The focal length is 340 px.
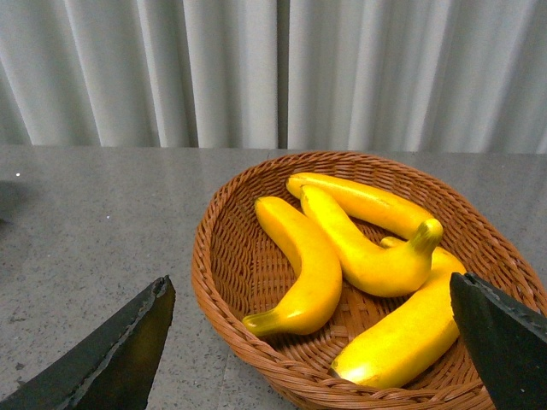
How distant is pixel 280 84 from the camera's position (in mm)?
611

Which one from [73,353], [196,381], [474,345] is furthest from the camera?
[196,381]

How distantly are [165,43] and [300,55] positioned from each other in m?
0.233

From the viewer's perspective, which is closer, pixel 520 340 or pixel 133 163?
pixel 520 340

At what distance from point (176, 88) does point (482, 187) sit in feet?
1.775

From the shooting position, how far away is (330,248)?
0.983 ft

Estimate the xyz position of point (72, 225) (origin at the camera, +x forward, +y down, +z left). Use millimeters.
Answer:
(414, 20, 247)

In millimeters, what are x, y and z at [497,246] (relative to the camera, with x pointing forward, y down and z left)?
(273, 30, -180)

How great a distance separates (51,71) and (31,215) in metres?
0.321

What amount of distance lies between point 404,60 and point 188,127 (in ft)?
1.356

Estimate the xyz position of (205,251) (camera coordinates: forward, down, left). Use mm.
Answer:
(266, 33, 53)

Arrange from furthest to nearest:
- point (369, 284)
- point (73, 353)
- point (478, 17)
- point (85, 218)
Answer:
point (478, 17) > point (85, 218) > point (369, 284) > point (73, 353)

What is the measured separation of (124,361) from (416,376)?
20.5 centimetres

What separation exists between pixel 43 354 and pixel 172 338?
98 mm

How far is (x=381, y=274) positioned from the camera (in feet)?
0.859

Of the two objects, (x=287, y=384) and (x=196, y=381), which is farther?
(x=196, y=381)

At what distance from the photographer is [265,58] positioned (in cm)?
57.4

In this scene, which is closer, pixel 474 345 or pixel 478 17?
pixel 474 345

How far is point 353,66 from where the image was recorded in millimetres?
581

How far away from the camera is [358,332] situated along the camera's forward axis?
0.890 feet

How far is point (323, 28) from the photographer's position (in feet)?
1.820

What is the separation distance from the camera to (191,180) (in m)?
0.518

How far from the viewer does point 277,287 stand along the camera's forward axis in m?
0.311
